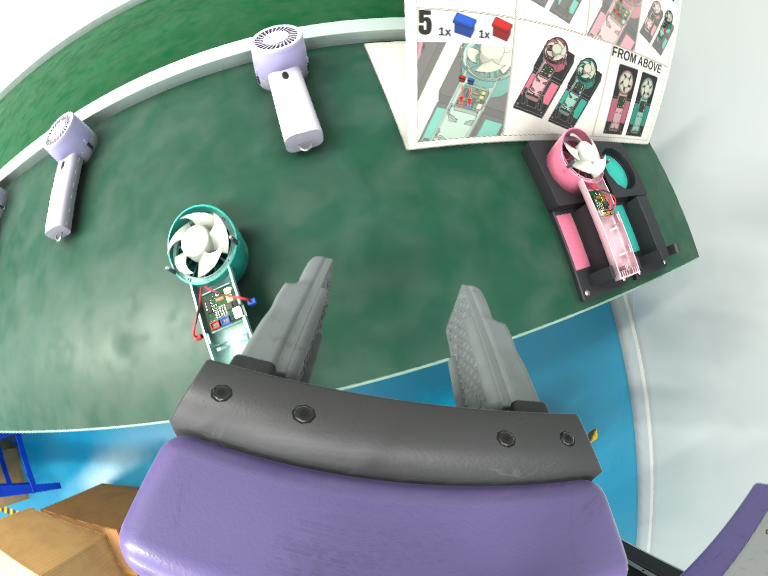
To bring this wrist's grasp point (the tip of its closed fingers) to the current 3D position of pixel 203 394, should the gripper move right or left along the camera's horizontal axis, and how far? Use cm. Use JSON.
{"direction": "left", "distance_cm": 4.1}

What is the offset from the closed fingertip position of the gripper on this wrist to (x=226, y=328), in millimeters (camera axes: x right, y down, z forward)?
(-121, 26, 62)

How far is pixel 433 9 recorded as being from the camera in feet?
0.625

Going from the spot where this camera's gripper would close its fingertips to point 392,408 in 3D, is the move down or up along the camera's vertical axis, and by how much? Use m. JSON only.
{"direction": "down", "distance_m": 0.021}

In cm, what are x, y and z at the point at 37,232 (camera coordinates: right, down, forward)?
(-46.1, -7.4, 23.5)

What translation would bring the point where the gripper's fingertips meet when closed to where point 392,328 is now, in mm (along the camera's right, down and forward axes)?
(3, 29, 104)

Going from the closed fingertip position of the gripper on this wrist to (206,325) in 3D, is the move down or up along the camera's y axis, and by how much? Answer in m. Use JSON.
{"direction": "down", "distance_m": 0.024}

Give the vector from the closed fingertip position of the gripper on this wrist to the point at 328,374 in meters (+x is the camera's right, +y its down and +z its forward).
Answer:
(-0.049, 0.065, 0.091)

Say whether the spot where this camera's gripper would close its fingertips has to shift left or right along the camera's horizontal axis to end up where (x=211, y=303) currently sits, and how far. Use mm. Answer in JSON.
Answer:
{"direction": "left", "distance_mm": 134}

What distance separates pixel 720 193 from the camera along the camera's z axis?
521 millimetres

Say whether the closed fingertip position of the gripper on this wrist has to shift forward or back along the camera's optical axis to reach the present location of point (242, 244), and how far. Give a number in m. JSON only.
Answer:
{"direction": "forward", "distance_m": 0.083}

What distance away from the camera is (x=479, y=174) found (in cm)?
29.9

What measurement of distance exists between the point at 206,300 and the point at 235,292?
2.8cm

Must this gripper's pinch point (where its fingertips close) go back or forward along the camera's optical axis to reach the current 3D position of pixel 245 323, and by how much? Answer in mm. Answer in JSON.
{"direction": "forward", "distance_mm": 56}

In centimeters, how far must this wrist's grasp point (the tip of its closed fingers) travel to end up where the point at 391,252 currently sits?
12.3

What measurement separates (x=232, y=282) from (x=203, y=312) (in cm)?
3.5

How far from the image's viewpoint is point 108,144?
0.884 feet

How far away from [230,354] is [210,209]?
0.114m

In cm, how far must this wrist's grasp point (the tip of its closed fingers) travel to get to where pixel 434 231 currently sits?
14.3

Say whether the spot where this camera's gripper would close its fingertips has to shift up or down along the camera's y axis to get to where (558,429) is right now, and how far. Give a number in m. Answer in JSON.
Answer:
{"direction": "down", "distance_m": 0.030}
